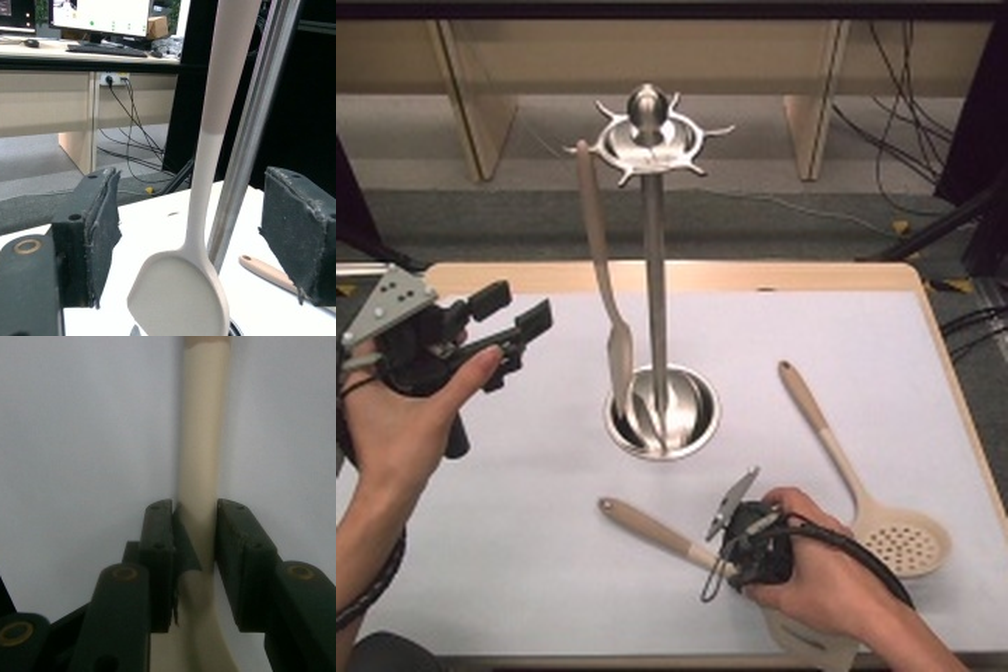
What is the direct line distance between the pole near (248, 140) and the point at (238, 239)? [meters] 0.35 metres
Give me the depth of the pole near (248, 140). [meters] 0.21 metres
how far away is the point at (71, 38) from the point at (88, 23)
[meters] 0.24 metres
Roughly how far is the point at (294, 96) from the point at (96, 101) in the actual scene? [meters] 1.01 metres
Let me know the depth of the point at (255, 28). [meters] 1.29 metres
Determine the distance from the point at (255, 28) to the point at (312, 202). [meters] 1.39 metres
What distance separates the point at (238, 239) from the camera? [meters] 0.53 metres
